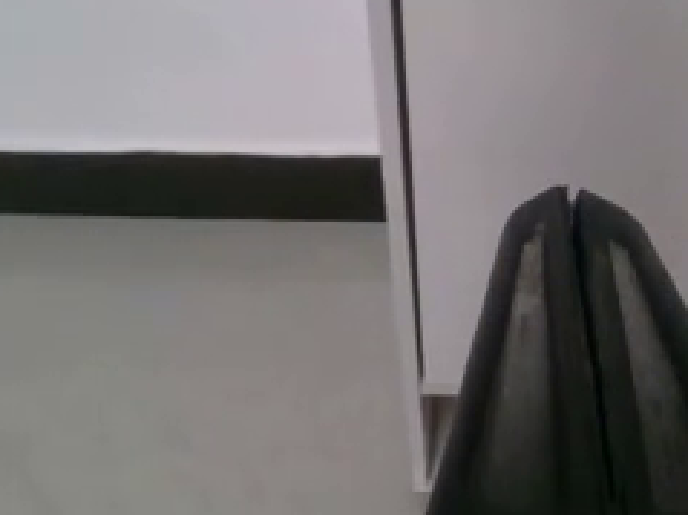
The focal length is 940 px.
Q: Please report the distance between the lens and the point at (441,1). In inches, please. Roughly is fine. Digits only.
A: 12
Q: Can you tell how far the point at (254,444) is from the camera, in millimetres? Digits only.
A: 620
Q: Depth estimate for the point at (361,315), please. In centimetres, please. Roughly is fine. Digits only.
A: 67
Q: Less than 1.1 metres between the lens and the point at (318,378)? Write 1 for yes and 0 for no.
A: 1
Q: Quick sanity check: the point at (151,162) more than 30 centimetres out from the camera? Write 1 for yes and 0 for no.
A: 1
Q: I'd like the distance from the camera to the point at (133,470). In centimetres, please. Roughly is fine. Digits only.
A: 62
